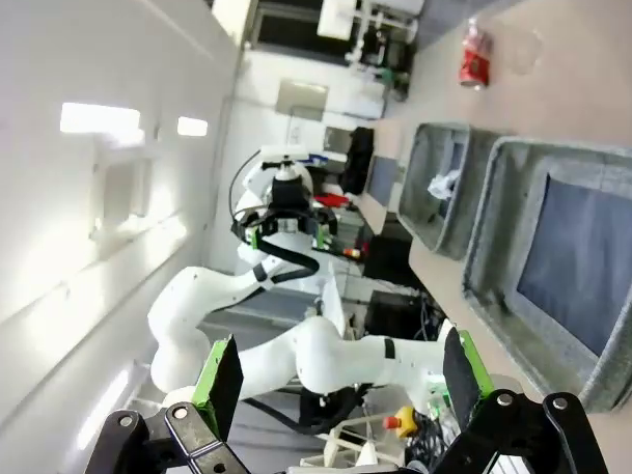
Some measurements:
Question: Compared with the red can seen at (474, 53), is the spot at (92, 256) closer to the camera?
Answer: no

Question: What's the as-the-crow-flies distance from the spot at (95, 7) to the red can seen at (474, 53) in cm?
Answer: 231 cm

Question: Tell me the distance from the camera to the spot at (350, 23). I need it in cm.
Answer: 440 cm

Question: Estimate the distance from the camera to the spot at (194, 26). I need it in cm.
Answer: 340 cm

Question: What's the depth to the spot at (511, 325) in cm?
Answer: 43 cm

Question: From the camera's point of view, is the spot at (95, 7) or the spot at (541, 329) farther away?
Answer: the spot at (95, 7)

